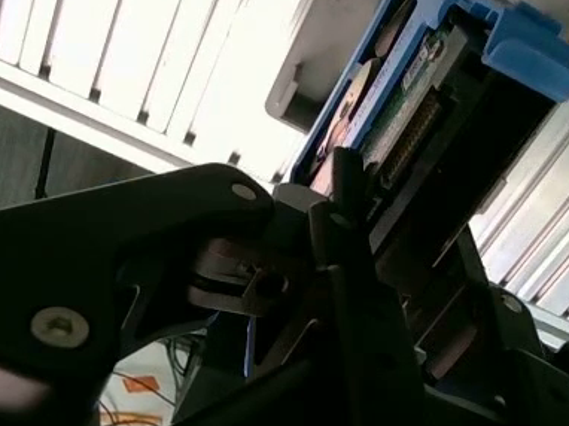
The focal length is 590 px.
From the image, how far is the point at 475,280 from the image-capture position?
125mm

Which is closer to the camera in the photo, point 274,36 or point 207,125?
point 274,36

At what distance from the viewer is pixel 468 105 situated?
0.388 ft

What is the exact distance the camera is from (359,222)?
0.122 metres

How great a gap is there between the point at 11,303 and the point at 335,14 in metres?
0.405

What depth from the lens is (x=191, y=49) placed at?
47.3cm

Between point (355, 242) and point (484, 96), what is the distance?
0.039 metres

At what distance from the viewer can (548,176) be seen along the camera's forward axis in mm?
492

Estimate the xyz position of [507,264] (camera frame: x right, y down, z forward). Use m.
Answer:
(0.211, 0.048, 0.538)

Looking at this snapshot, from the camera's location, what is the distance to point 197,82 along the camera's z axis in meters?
0.485

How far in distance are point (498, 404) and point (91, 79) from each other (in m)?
0.459

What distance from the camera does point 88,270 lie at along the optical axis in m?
0.083

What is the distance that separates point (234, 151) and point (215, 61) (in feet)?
0.246

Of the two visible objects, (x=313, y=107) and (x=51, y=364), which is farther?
(x=313, y=107)

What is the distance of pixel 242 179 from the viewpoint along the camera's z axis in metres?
0.117

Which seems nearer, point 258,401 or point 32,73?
point 258,401

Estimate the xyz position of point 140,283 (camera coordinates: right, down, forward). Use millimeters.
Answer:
(-23, 12, 98)

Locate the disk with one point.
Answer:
(434, 87)
